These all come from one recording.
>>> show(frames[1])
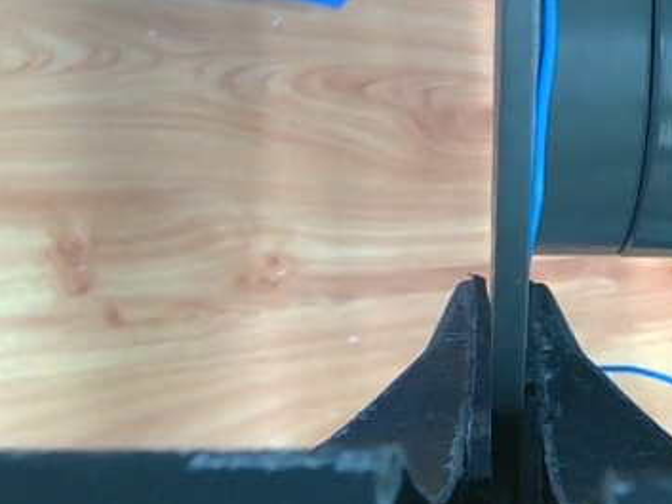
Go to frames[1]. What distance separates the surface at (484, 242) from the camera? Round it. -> 48 cm
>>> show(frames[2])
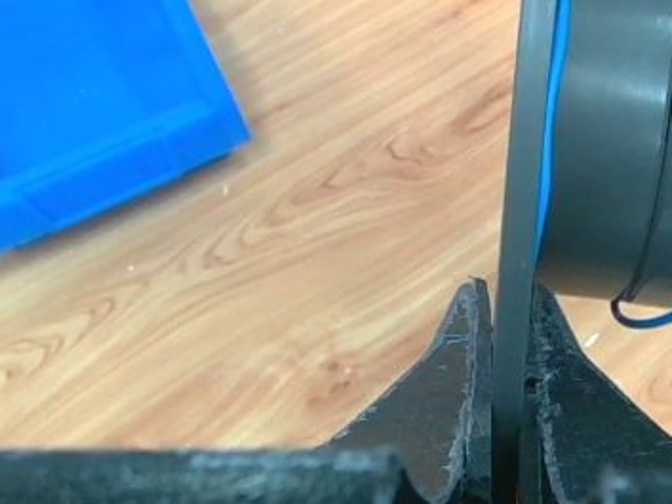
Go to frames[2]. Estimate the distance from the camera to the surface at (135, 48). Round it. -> 55 cm
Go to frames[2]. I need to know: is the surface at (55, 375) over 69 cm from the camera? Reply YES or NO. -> NO
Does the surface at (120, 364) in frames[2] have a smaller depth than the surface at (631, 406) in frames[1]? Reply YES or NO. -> NO
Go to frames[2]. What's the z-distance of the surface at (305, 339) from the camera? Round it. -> 42 cm
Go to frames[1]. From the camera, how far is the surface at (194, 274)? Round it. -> 42 cm
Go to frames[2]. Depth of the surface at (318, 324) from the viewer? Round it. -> 43 cm
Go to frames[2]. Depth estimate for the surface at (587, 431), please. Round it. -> 8 cm
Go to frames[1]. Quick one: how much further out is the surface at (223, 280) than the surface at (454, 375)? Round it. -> 33 cm
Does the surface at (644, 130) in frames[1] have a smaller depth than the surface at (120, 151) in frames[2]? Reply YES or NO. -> YES
